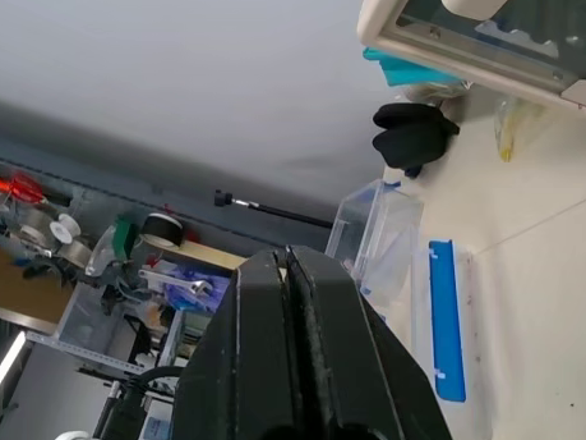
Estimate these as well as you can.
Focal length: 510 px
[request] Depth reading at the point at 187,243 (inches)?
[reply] approx. 47.8 inches
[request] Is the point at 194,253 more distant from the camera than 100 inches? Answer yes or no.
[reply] no
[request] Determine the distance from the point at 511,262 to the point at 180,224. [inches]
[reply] approx. 33.8 inches
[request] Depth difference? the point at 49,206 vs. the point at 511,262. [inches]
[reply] approx. 28.4 inches
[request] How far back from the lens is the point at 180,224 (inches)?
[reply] approx. 46.0 inches
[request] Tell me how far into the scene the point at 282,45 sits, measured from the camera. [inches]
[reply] approx. 33.9 inches
